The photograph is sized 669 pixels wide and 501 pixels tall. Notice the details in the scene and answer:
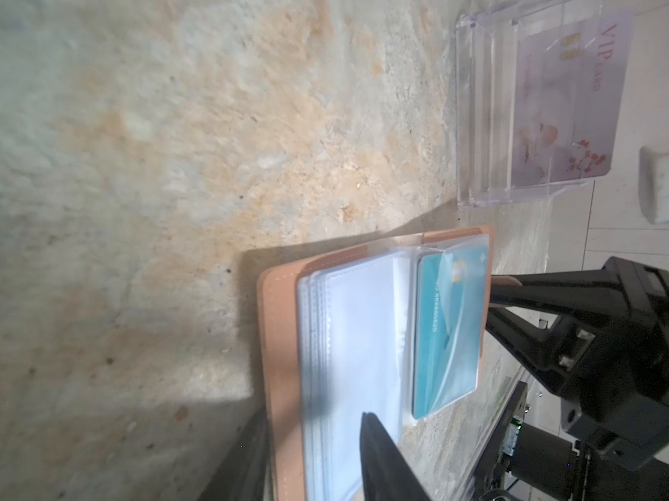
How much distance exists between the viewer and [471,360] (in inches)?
6.18

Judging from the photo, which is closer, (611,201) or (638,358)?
(638,358)

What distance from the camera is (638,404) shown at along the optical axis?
13.3cm

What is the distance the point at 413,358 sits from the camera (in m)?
0.128

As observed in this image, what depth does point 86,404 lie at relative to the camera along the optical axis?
0.055m

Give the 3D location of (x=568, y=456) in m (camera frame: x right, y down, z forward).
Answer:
(0.265, 0.221, 0.328)

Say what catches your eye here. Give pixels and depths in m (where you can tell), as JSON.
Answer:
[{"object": "clear sleeves", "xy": [352, 330]}, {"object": "clear stand", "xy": [486, 130]}, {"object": "pale picture card", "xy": [569, 96], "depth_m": 0.191}, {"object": "teal card", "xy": [448, 333], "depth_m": 0.138}, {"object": "card holder", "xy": [279, 347], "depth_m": 0.081}]

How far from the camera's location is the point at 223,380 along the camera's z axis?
0.078m

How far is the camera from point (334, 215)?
0.107m

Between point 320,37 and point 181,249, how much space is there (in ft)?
0.260

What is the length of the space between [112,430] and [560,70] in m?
0.270

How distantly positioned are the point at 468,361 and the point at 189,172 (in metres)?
0.159

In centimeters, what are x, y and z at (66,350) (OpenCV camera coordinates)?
(-5.5, 1.9, 5.3)

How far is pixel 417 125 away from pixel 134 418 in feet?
0.513

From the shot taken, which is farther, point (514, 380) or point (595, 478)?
point (514, 380)

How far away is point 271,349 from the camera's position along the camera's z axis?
0.262 feet

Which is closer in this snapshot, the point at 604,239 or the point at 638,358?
the point at 638,358

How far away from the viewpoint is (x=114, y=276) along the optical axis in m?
0.058
